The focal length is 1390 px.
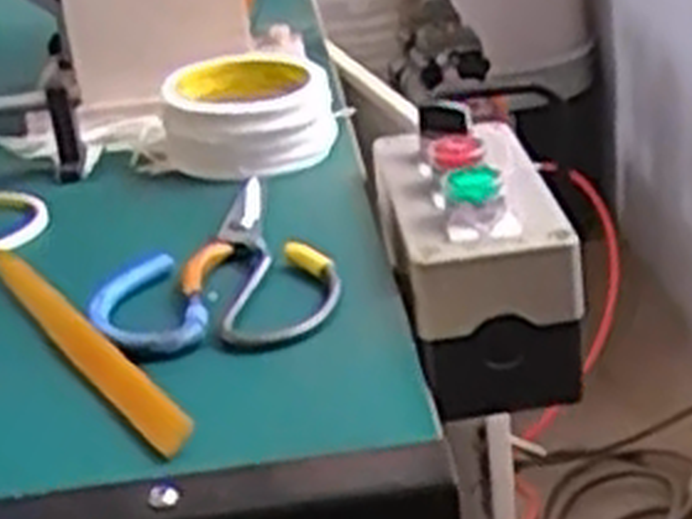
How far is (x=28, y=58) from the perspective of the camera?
1.069 metres

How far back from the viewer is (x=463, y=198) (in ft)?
2.095

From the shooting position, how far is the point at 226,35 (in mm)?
893

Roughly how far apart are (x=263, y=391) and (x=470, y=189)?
0.155 metres

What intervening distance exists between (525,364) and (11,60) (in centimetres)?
59.4

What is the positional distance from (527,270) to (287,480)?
7.15 inches

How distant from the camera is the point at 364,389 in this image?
52.9cm

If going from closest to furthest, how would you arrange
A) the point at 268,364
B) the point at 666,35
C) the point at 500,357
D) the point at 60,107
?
the point at 268,364, the point at 500,357, the point at 60,107, the point at 666,35

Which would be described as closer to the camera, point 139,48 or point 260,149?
point 260,149

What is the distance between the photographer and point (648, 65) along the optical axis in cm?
211.2

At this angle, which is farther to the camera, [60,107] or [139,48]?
[139,48]

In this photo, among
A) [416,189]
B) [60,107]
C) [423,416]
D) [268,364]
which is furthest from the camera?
[60,107]

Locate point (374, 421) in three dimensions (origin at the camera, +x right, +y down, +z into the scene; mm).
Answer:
(10, 59, 507)

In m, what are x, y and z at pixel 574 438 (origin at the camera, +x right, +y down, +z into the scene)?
(0.338, 0.265, 2.054)

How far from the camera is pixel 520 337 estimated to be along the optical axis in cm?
62.6

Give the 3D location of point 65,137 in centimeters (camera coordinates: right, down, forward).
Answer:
(-16.5, -7.2, 82.0)

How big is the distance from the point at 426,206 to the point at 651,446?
130.3 cm

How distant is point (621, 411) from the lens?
2.042 metres

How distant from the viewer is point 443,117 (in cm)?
72.4

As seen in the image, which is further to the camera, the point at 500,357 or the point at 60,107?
the point at 60,107

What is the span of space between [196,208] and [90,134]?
0.419 feet

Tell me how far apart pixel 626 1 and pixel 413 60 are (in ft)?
1.119

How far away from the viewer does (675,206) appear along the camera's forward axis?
6.951ft
